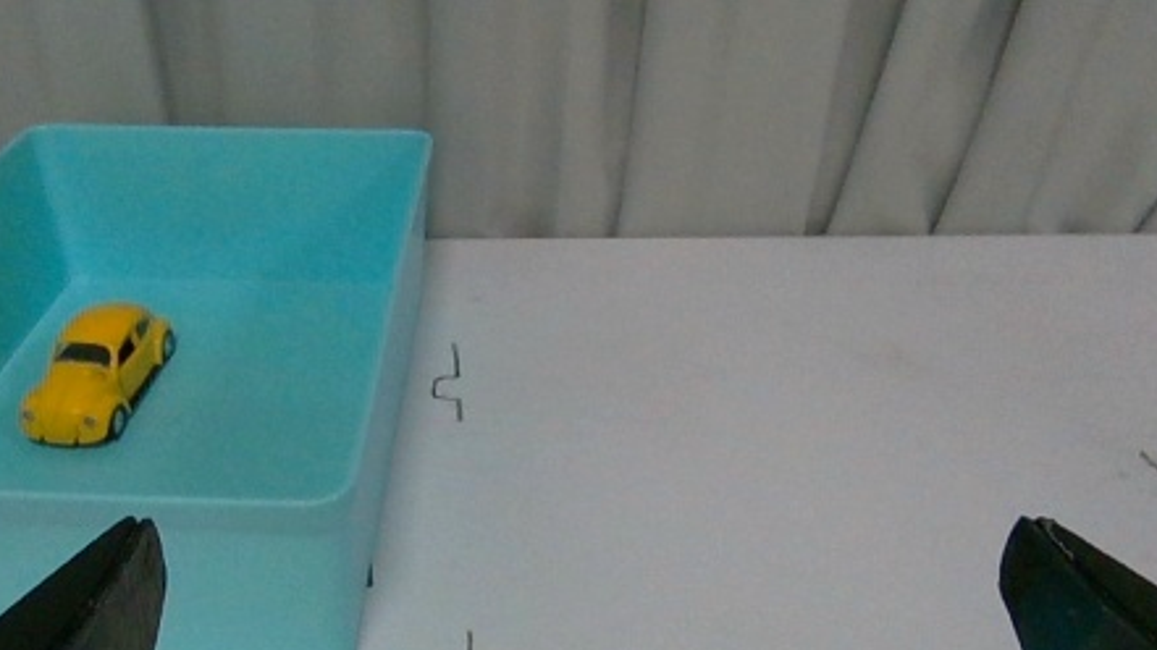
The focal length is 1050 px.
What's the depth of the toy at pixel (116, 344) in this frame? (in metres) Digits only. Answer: 0.518
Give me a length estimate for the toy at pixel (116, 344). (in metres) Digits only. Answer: 0.081
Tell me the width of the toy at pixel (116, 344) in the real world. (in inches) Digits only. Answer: 1.8
